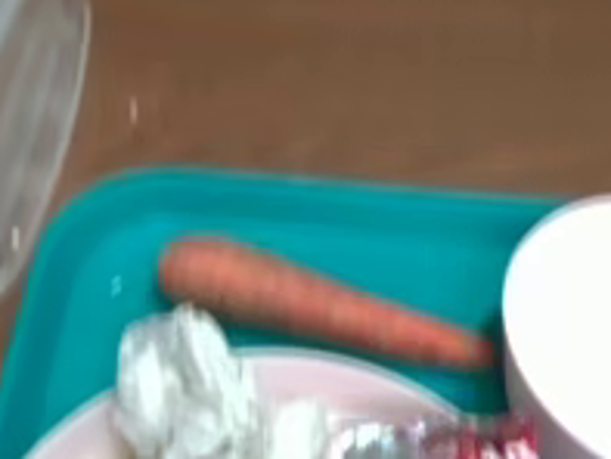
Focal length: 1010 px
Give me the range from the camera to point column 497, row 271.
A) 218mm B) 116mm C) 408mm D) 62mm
C

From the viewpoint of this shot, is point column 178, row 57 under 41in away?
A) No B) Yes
B

